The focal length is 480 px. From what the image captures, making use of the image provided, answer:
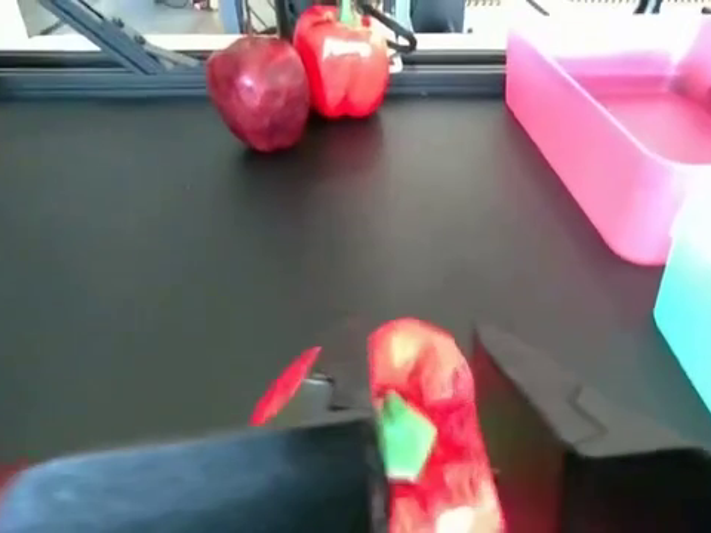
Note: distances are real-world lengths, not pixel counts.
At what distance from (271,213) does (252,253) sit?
39 millimetres

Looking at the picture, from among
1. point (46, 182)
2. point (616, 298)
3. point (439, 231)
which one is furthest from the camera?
point (46, 182)

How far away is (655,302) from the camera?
0.760 ft

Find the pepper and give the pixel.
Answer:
(418, 400)

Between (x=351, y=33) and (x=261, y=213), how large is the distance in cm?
16.5

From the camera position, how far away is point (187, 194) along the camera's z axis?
12.79 inches

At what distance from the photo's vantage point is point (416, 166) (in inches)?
13.50

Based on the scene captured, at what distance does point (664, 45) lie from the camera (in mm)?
403

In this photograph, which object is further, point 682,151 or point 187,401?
point 682,151

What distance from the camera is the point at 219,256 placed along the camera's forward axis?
0.902 ft

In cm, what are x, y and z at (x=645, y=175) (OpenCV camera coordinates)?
(14.0, -4.4, 22.1)

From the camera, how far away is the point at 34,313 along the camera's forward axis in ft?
0.81

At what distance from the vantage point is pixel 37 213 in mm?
314

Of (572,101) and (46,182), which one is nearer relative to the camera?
(572,101)

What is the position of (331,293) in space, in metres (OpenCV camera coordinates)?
(-0.012, 0.014, 0.248)

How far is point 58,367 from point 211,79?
207 millimetres

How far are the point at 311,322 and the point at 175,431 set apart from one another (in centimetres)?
7.4

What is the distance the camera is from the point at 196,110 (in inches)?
16.95
